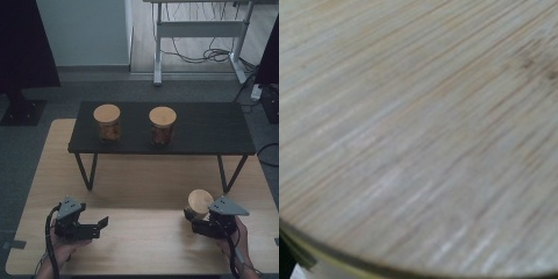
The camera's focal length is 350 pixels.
true distance pixel (281, 69) to the lid near (464, 116)	3.4cm
3D dist pixel (512, 79) to pixel (355, 169)	3.3cm
the lid near (464, 116) depth estimate	5.8cm
pixel (355, 169) distance from viewpoint	5.1cm
pixel (528, 188) camera range	5.1cm
pixel (537, 150) ↔ pixel (363, 202) distance	2.8cm
more distant: pixel (537, 150) or pixel (363, 5)	pixel (363, 5)
